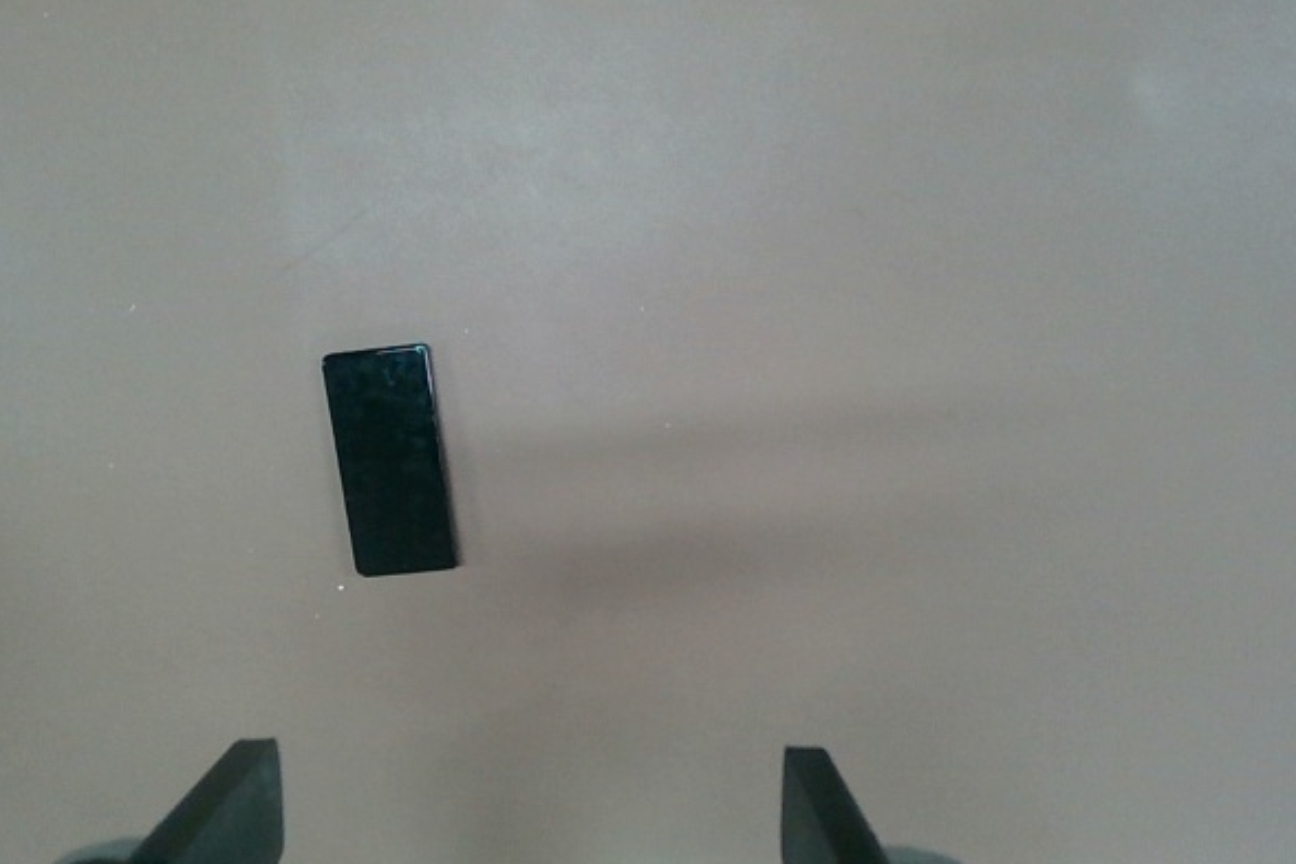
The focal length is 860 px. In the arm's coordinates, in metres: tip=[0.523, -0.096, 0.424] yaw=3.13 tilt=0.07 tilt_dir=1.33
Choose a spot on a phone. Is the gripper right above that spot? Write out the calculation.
Phone: at (378, 386)
Going straight down, the gripper lands at: (584, 428)
Offset right in the image ≈ -0.138 m
Offset up in the image ≈ 0.029 m
Image right, in the arm's axes = (cos(yaw), sin(yaw)) = (cos(3.13), sin(3.13)) = (-1.000, 0.012)
Image up, in the arm's axes = (-sin(yaw), cos(yaw)) = (-0.012, -1.000)
Move = offset right × image right + offset up × image up = -0.138 × (-1.000, 0.012) + 0.029 × (-0.012, -1.000) = (0.138, -0.031) m
Target = tip + move = (0.523, -0.096) + (0.138, -0.031) = (0.661, -0.127) m
Distance to move = √(0.138² + (-0.031)²) = 0.141 m
Lined up (within 0.02 m)? 0.141 ≥ 0.02, so no
